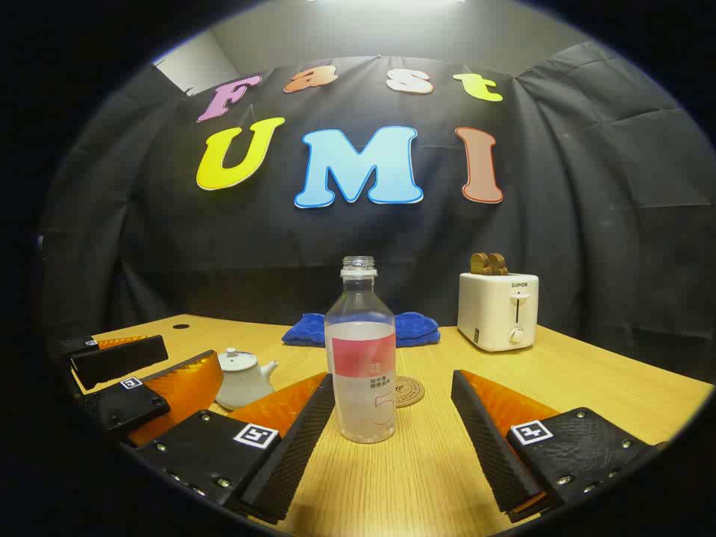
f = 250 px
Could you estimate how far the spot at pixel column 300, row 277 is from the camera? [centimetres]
66.0 cm.
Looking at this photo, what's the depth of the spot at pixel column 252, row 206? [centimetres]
Maybe 66.7 cm.
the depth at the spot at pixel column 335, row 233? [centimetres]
Its depth is about 64.4 cm.
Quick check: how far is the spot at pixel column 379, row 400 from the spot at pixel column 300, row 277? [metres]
Approximately 0.526 m.
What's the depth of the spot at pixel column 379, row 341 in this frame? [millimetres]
Approximately 172 mm.
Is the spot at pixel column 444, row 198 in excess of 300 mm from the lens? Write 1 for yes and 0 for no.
1
